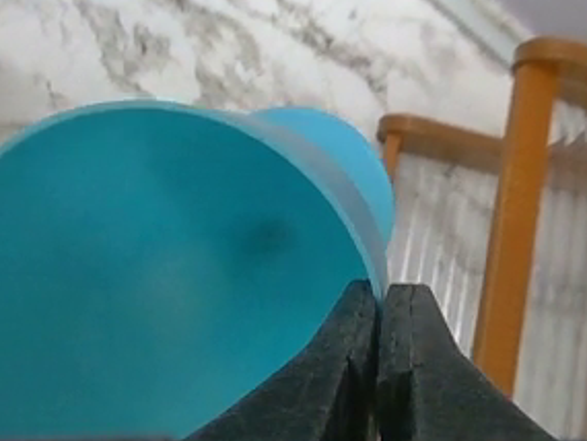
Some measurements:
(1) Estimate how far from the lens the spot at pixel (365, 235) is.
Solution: Around 0.137 m.
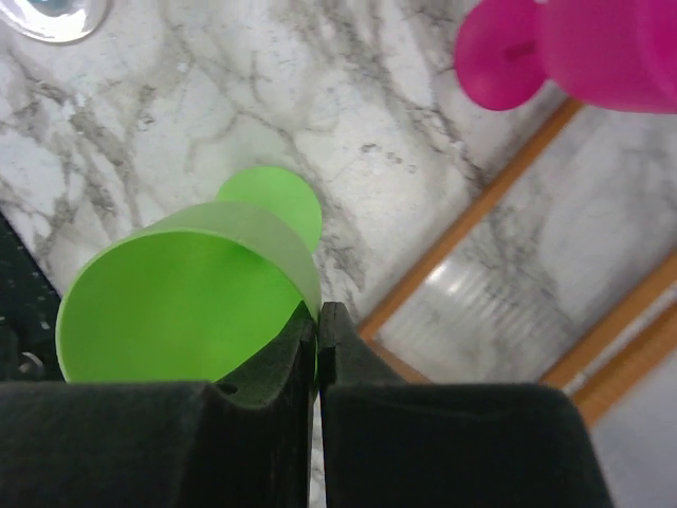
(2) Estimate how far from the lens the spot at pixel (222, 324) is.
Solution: Around 0.183 m.
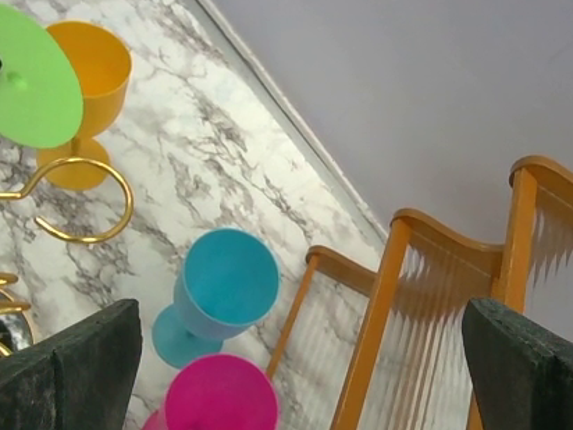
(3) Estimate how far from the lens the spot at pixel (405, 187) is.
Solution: Around 0.706 m.
